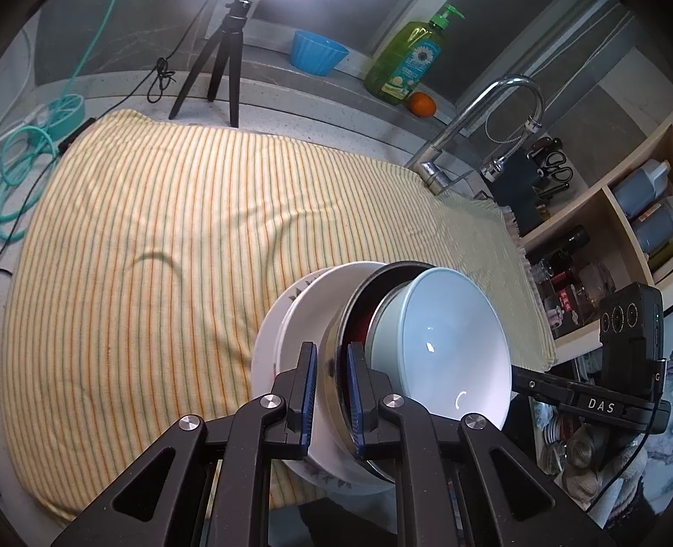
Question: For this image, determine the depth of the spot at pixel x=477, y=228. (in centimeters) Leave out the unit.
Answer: 50.3

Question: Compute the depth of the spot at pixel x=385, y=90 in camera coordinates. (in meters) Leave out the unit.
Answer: 0.458

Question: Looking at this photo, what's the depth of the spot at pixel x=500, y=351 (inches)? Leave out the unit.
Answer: 6.1

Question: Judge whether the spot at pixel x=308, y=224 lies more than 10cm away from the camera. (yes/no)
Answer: yes

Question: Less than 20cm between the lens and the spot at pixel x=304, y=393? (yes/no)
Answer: yes

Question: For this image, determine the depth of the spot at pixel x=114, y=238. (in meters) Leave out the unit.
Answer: 0.173

